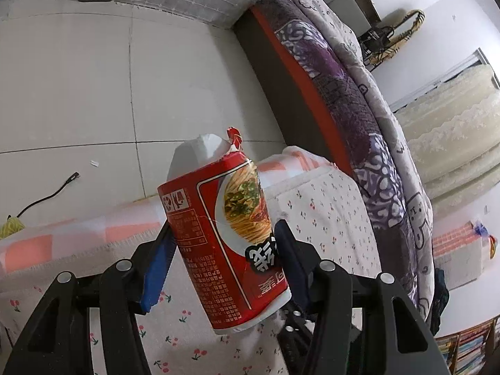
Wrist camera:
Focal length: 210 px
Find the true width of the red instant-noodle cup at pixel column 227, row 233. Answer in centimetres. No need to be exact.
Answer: It measures about 5 cm.
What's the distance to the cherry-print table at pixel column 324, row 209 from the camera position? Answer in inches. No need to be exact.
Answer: Close to 15 in.
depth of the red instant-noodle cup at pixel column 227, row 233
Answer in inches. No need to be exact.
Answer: Its depth is about 4 in.
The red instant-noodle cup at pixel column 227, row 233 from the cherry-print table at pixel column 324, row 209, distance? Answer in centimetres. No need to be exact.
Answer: Close to 34 cm.
